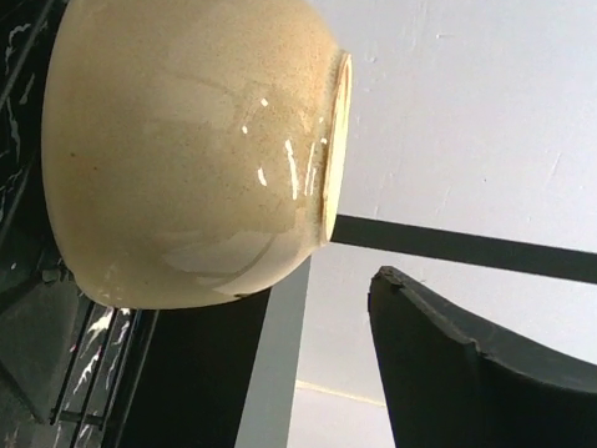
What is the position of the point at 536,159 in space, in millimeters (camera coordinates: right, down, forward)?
(181, -50, 431)

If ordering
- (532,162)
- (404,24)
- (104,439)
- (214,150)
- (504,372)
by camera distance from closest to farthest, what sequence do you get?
(504,372) → (214,150) → (104,439) → (404,24) → (532,162)

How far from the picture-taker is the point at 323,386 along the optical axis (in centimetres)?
77.7

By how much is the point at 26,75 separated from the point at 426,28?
286 millimetres

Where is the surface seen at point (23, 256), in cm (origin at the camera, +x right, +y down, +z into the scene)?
(-8.8, 1.0, 16.6)

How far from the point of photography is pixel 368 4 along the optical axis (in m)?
0.362

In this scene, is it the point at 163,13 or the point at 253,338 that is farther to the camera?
the point at 253,338

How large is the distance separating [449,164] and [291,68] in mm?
350

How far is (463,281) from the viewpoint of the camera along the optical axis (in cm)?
54.9

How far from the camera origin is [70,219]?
0.404 feet

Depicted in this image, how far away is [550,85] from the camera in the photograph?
15.12 inches

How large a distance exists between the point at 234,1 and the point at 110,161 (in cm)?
4.8

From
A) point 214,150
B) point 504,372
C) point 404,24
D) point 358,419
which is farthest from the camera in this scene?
point 358,419

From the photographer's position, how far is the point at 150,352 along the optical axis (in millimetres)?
210

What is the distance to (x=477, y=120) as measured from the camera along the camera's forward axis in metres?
0.417

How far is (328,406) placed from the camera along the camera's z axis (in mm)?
755

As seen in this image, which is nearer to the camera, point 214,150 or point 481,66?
point 214,150

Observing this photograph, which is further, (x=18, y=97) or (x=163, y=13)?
(x=18, y=97)

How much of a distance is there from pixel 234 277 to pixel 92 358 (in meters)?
0.119

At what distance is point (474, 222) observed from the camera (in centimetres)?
49.3

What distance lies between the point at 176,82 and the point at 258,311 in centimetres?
11.7

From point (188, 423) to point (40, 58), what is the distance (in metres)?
0.137

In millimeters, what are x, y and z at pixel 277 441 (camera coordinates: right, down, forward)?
(-21, 204, 513)
